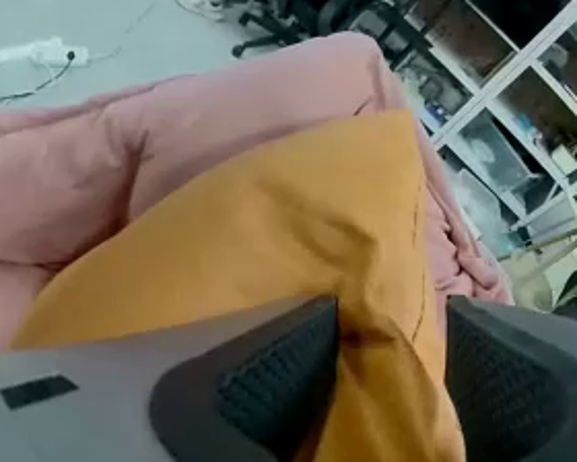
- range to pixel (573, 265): 1.41 metres
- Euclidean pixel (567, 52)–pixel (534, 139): 0.82 metres
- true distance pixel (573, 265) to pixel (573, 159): 0.86 metres
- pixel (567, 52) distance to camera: 1.47 metres
